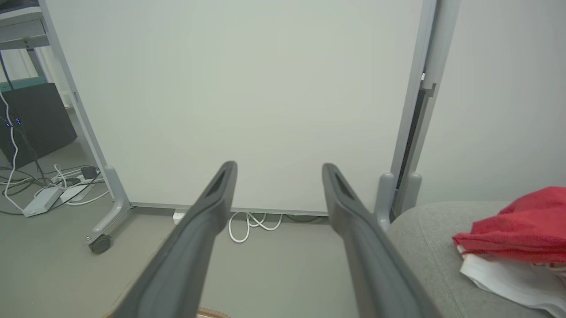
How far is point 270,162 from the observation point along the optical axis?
68.5 cm

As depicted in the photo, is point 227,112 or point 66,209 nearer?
point 227,112

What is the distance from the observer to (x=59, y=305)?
557 millimetres

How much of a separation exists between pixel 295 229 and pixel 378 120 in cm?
47.1

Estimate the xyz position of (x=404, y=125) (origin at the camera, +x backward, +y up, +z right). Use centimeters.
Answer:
(-58.6, 8.9, 33.9)

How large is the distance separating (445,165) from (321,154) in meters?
0.366

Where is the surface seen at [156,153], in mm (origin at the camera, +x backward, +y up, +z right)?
(-717, 16, -417)

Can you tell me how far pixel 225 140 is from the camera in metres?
0.668

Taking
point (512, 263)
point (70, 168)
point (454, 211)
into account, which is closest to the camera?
point (512, 263)

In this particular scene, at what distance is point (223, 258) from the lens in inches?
27.43

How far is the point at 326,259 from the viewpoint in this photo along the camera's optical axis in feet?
2.229

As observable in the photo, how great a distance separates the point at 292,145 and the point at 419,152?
372 millimetres

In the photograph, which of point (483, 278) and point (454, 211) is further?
point (454, 211)

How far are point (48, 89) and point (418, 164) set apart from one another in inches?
91.67

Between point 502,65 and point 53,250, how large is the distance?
1476 millimetres

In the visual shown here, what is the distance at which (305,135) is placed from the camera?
63.1 centimetres

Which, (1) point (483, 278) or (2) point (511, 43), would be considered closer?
(1) point (483, 278)

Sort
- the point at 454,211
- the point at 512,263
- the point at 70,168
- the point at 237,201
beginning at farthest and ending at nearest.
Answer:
the point at 70,168 > the point at 237,201 > the point at 454,211 > the point at 512,263

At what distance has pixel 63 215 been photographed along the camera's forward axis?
89.3 cm

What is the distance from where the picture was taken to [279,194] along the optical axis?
74.2 centimetres

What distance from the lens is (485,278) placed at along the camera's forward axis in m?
0.231

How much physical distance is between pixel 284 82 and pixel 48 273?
37.61 inches

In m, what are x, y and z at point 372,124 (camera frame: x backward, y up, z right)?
(-0.593, 0.094, 0.253)
